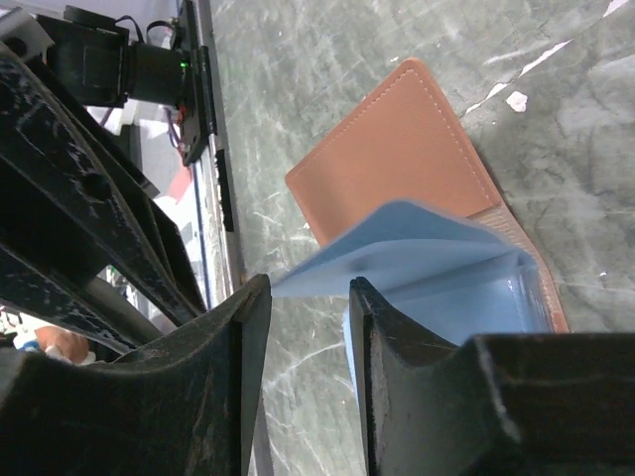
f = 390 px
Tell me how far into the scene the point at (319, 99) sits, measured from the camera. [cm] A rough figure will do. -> 25
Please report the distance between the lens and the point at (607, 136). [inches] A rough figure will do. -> 5
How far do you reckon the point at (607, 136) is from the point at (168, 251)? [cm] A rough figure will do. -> 15
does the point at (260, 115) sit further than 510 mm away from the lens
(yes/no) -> no
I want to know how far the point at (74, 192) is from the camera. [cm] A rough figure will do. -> 12
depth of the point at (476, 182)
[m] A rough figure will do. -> 0.14
